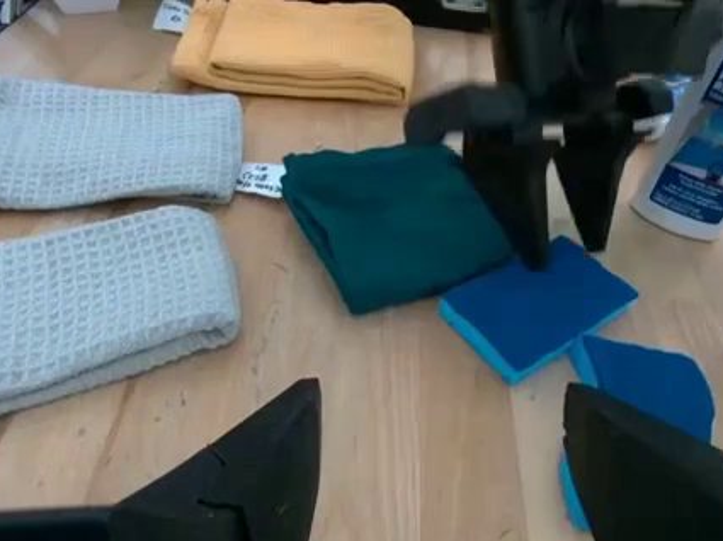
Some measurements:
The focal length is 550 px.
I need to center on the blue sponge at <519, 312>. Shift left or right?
Right!
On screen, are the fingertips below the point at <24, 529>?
No.
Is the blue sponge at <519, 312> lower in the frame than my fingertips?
No.
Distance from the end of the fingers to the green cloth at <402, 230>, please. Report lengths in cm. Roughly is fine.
That's about 23 centimetres.
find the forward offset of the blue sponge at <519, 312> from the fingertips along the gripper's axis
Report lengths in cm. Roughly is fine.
Roughly 19 centimetres ahead of the tips.
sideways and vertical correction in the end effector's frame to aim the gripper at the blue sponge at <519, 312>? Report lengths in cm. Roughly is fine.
It's 6 centimetres right and 5 centimetres down.
